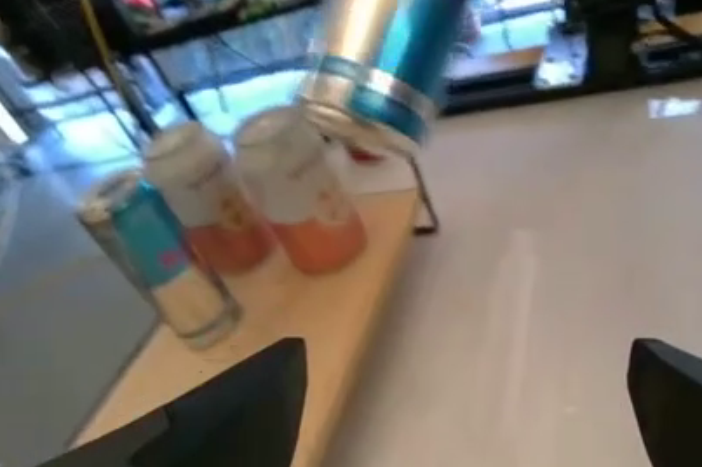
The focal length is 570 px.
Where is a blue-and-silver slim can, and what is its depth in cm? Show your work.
Position in the image: (190, 295)
Edges: (101, 184), (222, 335)
Size in the image = sqrt((222 - 101)^2 + (335 - 184)^2) = 193 px
True size ≈ 13.4 cm
Depth = focal length * true size / size in the image = 570 * 13.4 / 193 = 39.6 cm
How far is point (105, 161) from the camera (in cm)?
341.2
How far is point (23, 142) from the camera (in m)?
3.816
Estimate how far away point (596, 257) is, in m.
0.431
